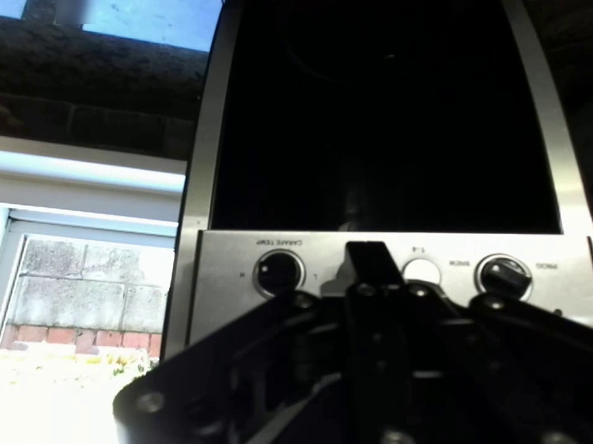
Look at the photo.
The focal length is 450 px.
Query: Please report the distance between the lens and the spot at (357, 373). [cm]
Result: 8.7 centimetres
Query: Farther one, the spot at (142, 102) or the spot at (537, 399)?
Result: The spot at (142, 102)
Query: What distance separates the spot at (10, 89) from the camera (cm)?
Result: 46.2 centimetres
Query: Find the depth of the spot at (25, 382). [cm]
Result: 48.3 centimetres
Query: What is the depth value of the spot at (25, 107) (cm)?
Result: 47.2 centimetres
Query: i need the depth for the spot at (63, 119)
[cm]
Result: 47.9 centimetres
